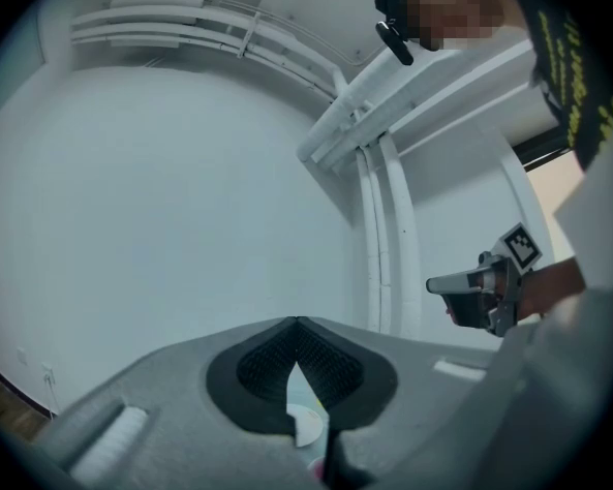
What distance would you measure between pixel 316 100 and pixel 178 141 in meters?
1.55

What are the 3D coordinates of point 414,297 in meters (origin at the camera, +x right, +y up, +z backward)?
(0.454, -0.221, -0.574)

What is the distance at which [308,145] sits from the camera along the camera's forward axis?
97.4 cm

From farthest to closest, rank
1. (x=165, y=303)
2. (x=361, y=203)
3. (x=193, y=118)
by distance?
(x=361, y=203), (x=193, y=118), (x=165, y=303)

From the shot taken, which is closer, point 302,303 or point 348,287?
point 302,303

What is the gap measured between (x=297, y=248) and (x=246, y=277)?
1.103ft

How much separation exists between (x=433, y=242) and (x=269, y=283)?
0.91 metres

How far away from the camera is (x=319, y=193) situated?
3.659ft

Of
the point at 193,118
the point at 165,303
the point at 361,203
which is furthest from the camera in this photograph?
the point at 361,203

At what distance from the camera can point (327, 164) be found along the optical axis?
44.87 inches

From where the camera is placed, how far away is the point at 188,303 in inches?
21.66

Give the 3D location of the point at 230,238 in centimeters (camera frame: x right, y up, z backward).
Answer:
(-37.4, 3.2, -70.9)

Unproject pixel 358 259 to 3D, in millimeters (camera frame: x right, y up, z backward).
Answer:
(389, -113, -1144)

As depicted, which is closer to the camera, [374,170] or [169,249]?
[169,249]

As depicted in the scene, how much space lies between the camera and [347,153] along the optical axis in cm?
100.7

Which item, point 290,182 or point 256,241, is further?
point 290,182

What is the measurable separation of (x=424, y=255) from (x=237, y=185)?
111.1 centimetres

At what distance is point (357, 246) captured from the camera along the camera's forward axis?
1.18 m

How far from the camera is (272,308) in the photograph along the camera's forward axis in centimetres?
76.0

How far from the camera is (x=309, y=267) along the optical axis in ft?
3.07

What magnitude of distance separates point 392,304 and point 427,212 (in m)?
0.56

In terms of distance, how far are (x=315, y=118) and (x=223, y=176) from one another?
4.105ft

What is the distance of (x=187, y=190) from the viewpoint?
2.040ft
